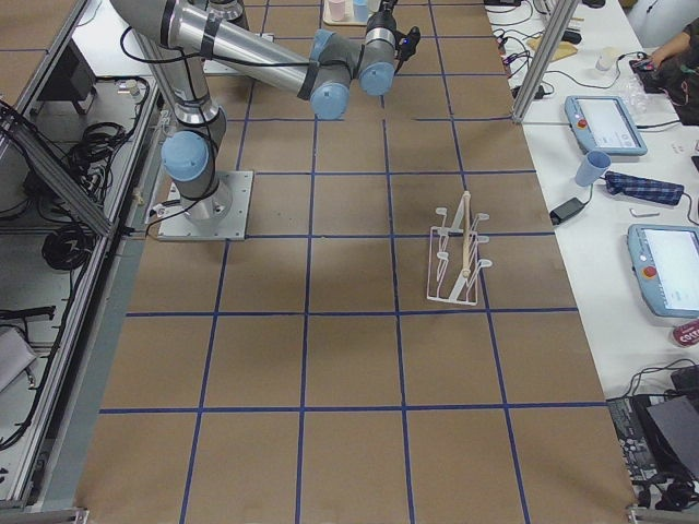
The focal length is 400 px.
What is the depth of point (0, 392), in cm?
158.1
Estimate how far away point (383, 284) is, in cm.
110.3
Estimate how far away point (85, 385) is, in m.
1.76
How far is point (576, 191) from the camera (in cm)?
134.8
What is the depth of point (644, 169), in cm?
139.6
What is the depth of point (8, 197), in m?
2.07
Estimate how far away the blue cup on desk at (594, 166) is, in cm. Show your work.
Edges: (585, 183), (602, 149)
Real size ≈ 12.5 cm
Size in the image = √((602 - 585)² + (183 - 149)²) = 38 px
Distance = focal length · real size / size in the image = 400 · 12.5 / 38 = 131.6 cm
